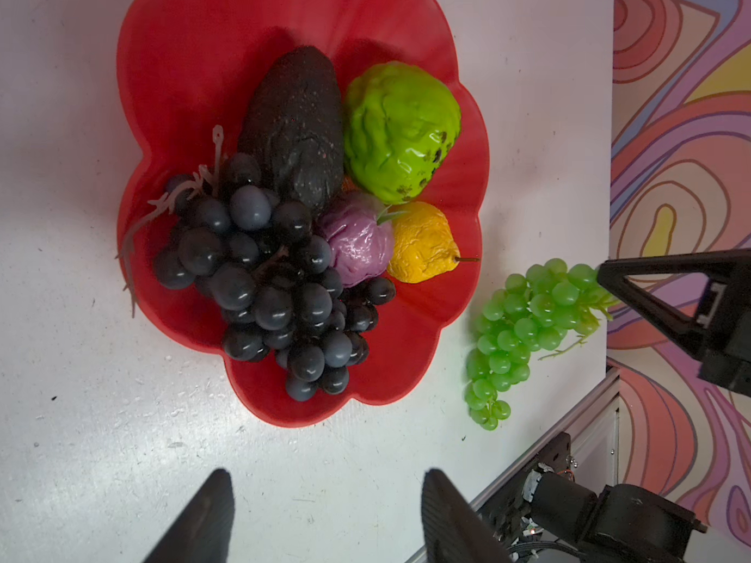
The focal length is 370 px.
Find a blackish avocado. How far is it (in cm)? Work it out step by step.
Position in the image: (293, 128)
Endpoints: (251, 99), (343, 144)
Size in the image = √((343 - 251)² + (144 - 99)²) = 102 px
Real size ≈ 5.2 cm
Distance from the camera = focal length × real size / size in the image = 370 × 5.2 / 102 = 18.9 cm
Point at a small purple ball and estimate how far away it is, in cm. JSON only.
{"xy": [356, 242], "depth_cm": 21.0}
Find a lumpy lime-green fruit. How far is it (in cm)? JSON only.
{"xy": [401, 128], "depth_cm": 20.3}
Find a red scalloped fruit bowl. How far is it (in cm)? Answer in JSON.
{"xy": [197, 22], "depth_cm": 16.2}
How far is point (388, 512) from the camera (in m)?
0.325
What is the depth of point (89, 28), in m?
0.173
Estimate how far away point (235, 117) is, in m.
0.209
